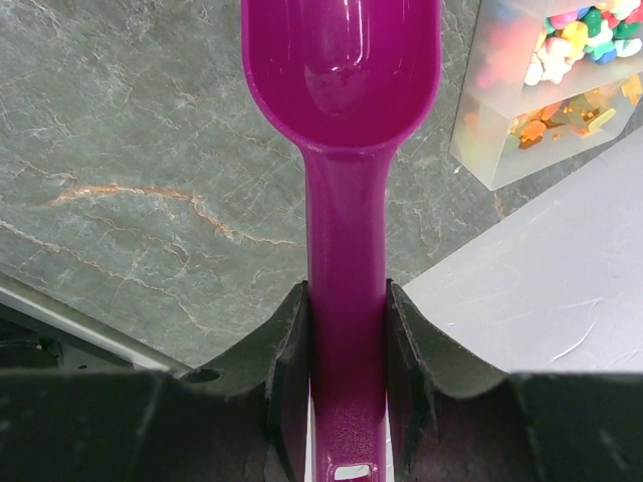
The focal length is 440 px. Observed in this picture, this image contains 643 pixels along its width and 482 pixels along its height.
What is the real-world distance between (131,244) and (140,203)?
0.035 m

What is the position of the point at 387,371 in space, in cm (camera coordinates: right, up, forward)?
(1.8, -3.5, 11.7)

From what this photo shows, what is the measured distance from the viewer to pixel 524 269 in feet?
1.787

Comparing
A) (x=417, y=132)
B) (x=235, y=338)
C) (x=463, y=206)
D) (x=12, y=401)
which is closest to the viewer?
(x=12, y=401)

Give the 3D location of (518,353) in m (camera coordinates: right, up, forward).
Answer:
(0.233, -0.133, 0.494)

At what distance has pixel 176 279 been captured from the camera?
0.347 metres

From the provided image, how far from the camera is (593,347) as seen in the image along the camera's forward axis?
471 mm

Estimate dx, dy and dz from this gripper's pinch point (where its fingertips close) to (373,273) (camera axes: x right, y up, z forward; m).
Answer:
(0.005, 0.008, -0.024)

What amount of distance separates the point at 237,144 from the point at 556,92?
24.9cm

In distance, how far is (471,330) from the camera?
1.723 ft

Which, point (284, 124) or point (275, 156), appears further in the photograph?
point (275, 156)

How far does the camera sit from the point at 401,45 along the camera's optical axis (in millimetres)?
133

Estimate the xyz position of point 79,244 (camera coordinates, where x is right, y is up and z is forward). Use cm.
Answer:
(-15.2, -0.2, 28.6)

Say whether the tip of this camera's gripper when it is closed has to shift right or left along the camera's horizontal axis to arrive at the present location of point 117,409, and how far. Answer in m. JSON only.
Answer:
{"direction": "left", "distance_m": 0.025}

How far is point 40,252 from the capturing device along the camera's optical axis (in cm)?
27.8

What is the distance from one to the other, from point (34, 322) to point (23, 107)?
0.157 metres

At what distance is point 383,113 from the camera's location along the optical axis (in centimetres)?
12.8

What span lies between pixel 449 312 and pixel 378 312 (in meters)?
0.453

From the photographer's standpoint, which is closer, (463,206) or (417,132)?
(417,132)

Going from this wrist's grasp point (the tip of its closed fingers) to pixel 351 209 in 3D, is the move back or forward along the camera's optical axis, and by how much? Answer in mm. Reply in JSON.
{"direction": "back", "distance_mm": 26}

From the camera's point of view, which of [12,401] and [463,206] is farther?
[463,206]

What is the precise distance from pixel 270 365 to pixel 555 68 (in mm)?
347

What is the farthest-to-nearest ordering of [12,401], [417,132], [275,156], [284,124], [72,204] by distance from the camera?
[417,132]
[275,156]
[72,204]
[284,124]
[12,401]

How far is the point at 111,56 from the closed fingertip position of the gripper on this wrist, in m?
0.172

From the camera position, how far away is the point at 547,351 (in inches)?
19.09

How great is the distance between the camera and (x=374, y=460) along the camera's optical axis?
124mm

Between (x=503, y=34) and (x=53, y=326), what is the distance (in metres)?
0.373
